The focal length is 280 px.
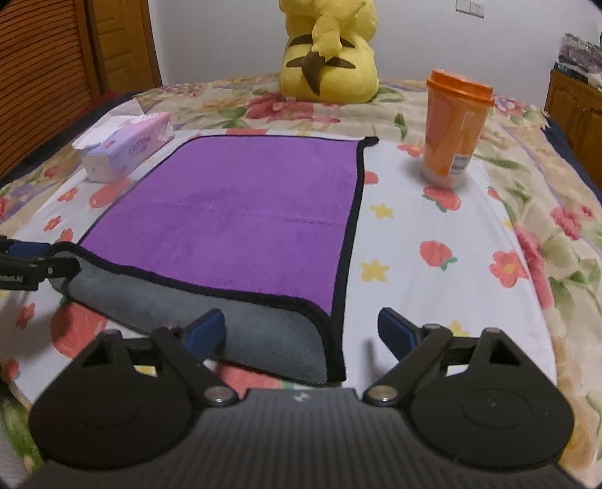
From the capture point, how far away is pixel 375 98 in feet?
2.018

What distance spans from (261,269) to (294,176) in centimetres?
13.7

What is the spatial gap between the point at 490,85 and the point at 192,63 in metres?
1.864

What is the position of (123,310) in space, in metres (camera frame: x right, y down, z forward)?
(-0.135, 0.047, 0.173)

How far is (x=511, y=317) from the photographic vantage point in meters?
0.171

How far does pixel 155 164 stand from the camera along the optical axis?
0.371m

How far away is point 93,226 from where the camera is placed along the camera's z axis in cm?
26.3

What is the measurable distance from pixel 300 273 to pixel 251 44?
167.6 cm

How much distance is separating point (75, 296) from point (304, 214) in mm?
234

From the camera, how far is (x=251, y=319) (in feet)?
0.551

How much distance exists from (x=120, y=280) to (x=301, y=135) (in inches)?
12.47

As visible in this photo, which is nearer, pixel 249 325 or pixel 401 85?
pixel 249 325

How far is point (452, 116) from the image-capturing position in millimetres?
238

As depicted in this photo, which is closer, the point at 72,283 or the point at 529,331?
the point at 529,331

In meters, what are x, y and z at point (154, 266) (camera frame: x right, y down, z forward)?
(-0.131, 0.017, 0.219)

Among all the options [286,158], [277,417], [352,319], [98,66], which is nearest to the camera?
[277,417]

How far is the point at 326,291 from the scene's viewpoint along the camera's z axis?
200 millimetres

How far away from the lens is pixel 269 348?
0.154 m

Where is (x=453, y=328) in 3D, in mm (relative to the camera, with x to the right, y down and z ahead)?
(108, 58, 173)

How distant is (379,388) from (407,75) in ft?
5.447

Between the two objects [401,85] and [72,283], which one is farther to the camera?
[401,85]

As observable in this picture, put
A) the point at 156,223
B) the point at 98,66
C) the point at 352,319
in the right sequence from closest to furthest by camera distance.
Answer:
1. the point at 352,319
2. the point at 156,223
3. the point at 98,66

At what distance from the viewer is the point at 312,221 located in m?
0.255
